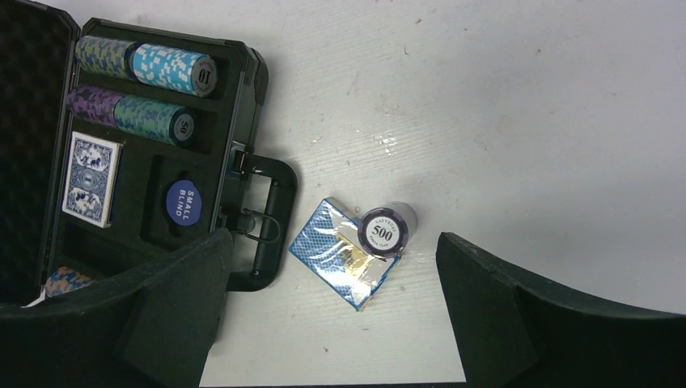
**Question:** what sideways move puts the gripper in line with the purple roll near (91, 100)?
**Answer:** Left by 24.7 centimetres

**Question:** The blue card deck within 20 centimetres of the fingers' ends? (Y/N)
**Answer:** N

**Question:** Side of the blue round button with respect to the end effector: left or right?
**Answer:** Left

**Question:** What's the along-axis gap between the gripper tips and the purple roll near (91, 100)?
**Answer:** 21.5 centimetres

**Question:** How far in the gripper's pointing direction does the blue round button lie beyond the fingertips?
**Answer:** 14.6 centimetres

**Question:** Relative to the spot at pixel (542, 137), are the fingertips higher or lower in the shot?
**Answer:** Lower

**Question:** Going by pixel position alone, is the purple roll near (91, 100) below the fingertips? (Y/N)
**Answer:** N

